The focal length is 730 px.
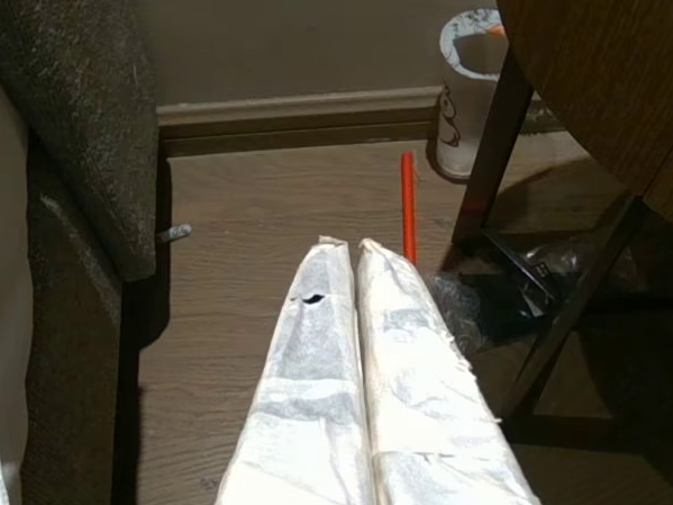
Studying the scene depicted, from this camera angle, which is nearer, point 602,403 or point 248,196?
point 602,403

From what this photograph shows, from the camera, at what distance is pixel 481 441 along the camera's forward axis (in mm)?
90

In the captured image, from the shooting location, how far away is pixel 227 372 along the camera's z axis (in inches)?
30.83

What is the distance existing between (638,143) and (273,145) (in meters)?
0.65

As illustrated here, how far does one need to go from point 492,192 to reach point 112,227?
0.38 meters

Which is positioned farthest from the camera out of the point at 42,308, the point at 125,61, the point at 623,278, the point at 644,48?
the point at 623,278

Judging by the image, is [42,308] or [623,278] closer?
[42,308]

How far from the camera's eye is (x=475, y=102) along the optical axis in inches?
31.42

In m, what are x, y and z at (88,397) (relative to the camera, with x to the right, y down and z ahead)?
(-0.195, 0.114, 0.554)

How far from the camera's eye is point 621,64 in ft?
1.05

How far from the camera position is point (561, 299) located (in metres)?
0.81

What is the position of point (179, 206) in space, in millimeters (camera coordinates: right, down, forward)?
(-196, -56, 901)

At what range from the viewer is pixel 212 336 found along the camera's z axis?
2.647ft

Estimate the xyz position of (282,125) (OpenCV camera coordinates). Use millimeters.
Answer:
(-69, -156, 916)

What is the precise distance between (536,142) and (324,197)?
0.28m

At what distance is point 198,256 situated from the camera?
0.86 metres

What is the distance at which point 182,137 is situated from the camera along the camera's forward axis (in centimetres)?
91.8

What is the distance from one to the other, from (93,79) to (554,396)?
544 mm

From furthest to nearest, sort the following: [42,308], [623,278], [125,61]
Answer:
1. [623,278]
2. [125,61]
3. [42,308]

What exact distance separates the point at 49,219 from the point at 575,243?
607 millimetres

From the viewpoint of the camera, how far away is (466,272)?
85.7cm

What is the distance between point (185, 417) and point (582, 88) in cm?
54.9
